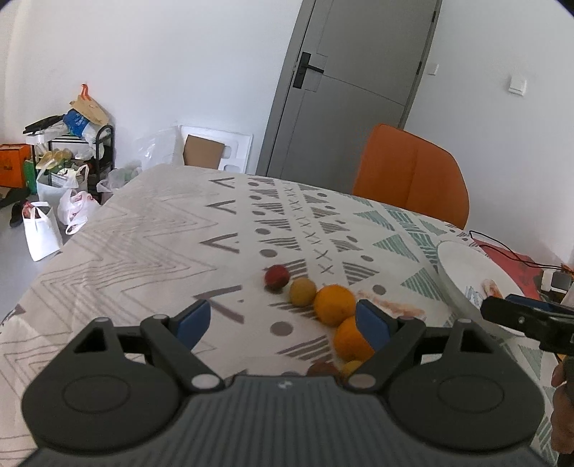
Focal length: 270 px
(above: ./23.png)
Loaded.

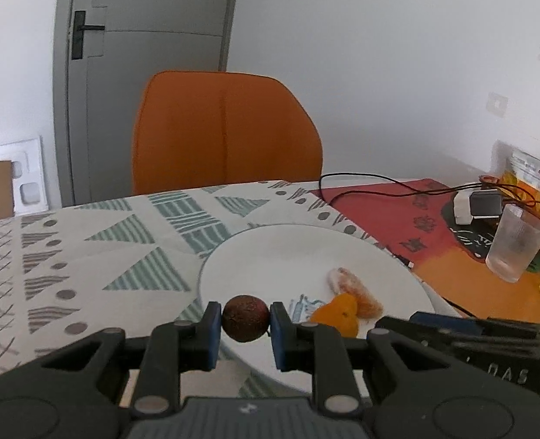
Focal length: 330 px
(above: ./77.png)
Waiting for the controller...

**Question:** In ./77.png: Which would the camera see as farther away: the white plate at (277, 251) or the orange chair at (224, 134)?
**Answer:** The orange chair is more distant.

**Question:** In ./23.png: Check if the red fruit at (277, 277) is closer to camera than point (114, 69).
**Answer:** Yes.

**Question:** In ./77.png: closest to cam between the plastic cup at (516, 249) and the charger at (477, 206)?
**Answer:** The plastic cup is closest.

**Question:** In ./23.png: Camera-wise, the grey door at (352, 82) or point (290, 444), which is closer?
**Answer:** Point (290, 444) is the nearer one.

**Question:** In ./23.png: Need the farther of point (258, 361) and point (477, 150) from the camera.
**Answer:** I'd go with point (477, 150).

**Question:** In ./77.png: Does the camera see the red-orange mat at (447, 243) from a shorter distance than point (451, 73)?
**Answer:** Yes.

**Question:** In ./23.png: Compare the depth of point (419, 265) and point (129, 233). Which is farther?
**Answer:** Point (419, 265) is further.

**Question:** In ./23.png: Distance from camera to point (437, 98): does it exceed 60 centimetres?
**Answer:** Yes.

